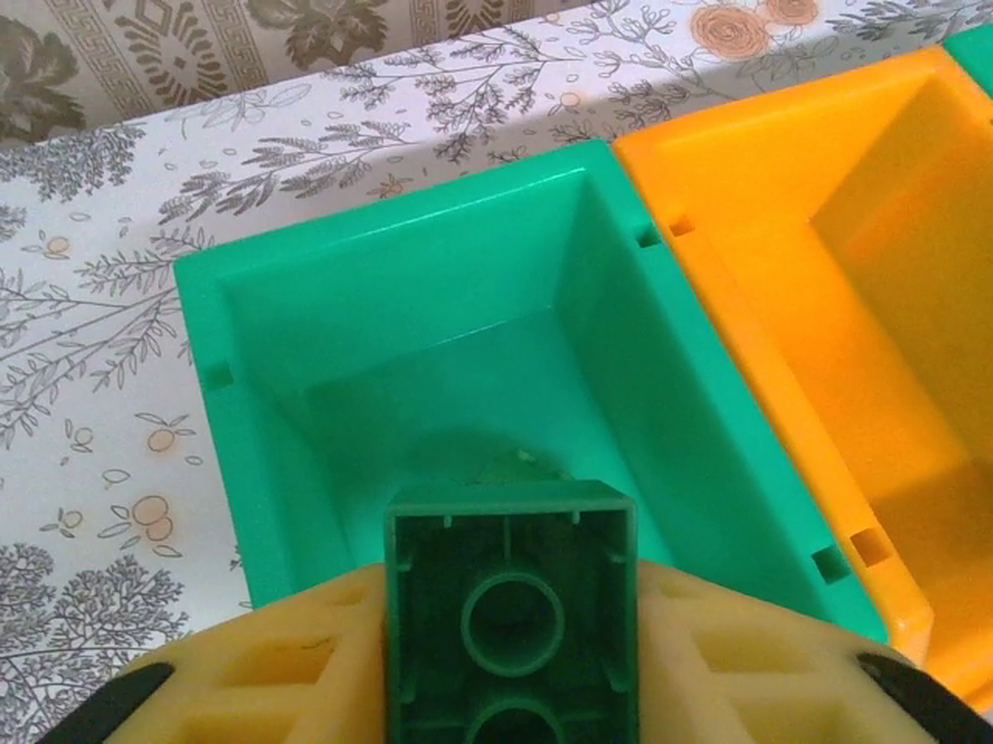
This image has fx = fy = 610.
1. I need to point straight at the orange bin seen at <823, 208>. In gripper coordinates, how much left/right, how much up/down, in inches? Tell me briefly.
Move the gripper 5.0 in right and 1.0 in up.
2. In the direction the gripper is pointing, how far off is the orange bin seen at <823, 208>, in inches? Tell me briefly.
Estimated 7.0 in.
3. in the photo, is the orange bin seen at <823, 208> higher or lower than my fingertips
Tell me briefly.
In the photo, the orange bin seen at <823, 208> appears higher than the fingertips.
